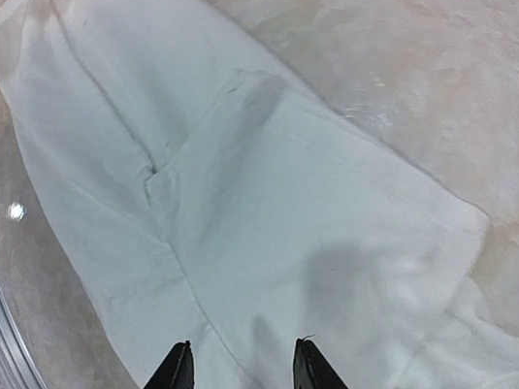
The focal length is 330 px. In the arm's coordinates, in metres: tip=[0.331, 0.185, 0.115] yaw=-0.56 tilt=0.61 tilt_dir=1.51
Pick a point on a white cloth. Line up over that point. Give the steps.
White cloth: pixel (225, 217)
Going straight down, the gripper lands at: (295, 290)
Gap right in the picture ≈ -0.043 m
Gap up in the picture ≈ 0.045 m
Picture right, in the arm's axes = (cos(yaw), sin(yaw)) = (cos(-0.56), sin(-0.56)) = (0.847, -0.531)
Picture up, in the arm's axes = (-sin(yaw), cos(yaw)) = (0.531, 0.847)
Move = gap right * picture right + gap up * picture up = -0.043 * (0.847, -0.531) + 0.045 * (0.531, 0.847) = (-0.013, 0.061) m
Goal = tip + move = (0.331, 0.185) + (-0.013, 0.061) = (0.318, 0.246) m
Distance to move = sqrt((-0.013)^2 + 0.061^2) = 0.062 m
Lined up to begin with (within 0.02 m)? 0.062 >= 0.02, so no
